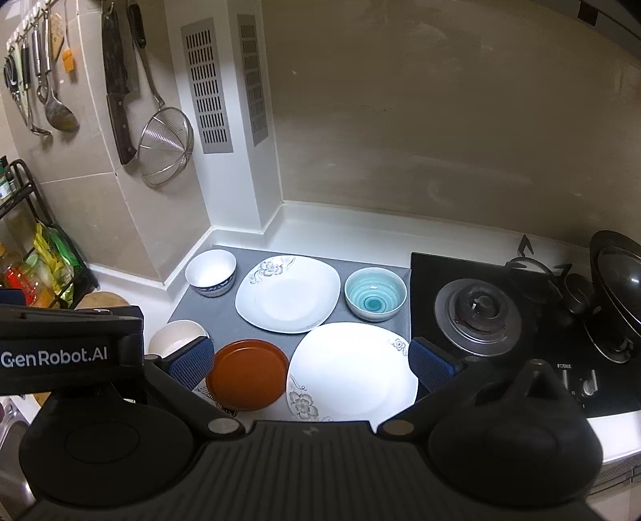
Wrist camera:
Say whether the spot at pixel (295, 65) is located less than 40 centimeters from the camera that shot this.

No.

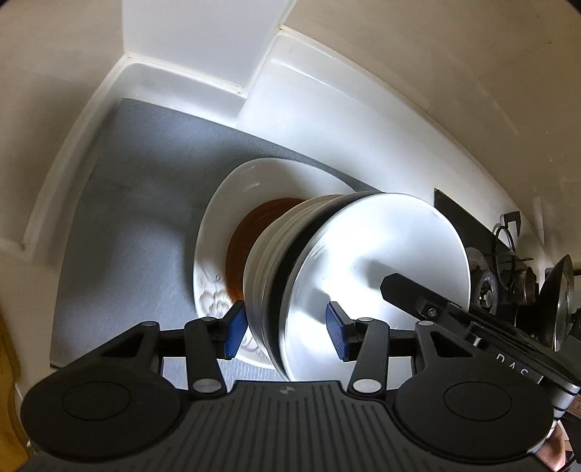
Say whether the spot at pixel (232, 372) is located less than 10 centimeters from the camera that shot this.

No.

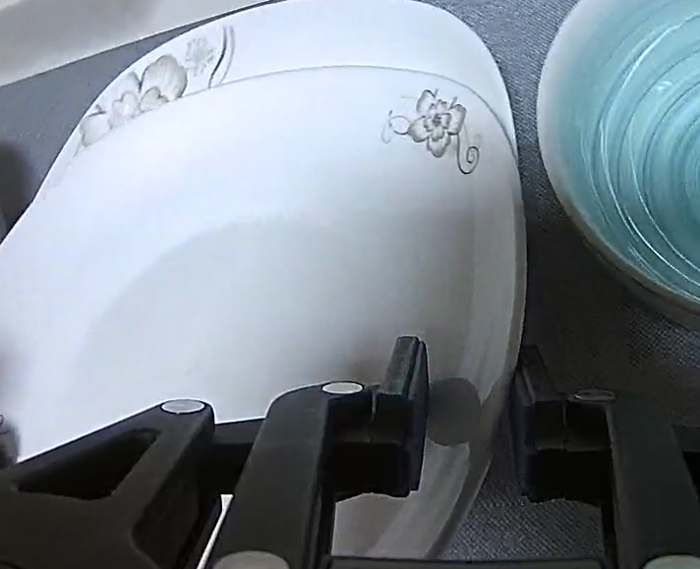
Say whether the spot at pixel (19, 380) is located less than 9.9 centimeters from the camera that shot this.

No.

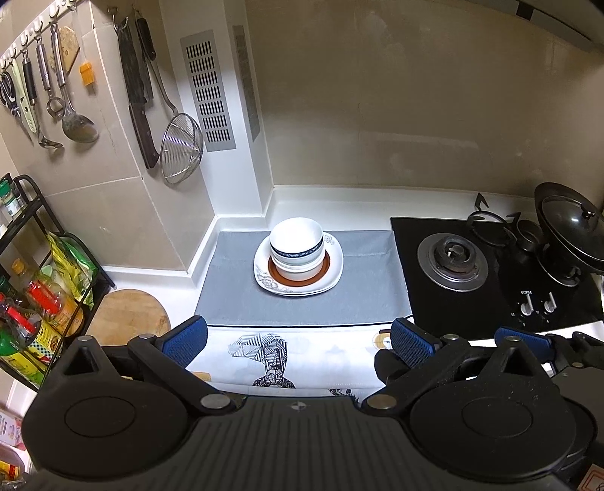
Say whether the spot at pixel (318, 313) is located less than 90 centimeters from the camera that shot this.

Yes.

